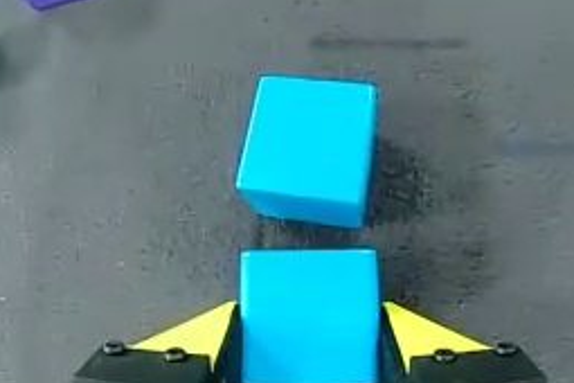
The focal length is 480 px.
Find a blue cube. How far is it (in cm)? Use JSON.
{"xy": [309, 309], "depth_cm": 9.6}
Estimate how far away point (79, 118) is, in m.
0.153
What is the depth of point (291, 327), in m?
0.094
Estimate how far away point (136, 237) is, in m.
0.135
